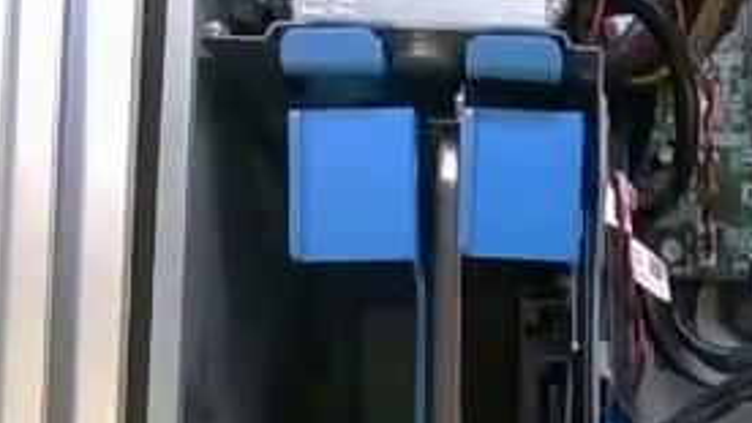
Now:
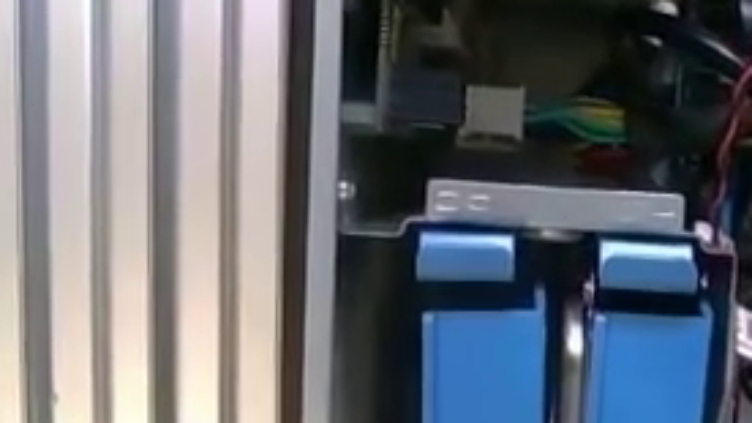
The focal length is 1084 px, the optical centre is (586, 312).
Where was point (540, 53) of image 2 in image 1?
hidden
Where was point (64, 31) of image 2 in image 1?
out of view
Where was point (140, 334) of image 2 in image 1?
[37, 350]
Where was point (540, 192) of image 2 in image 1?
out of view
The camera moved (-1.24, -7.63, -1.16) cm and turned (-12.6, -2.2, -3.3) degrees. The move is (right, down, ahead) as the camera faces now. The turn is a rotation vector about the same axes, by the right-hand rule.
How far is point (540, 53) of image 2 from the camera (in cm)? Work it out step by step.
Match in image 1: hidden, so can't triangulate
Estimated depth ≈ 30.6 cm
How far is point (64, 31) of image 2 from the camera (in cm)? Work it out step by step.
Match in image 1: out of view, so can't triangulate
Estimated depth ≈ 32.4 cm
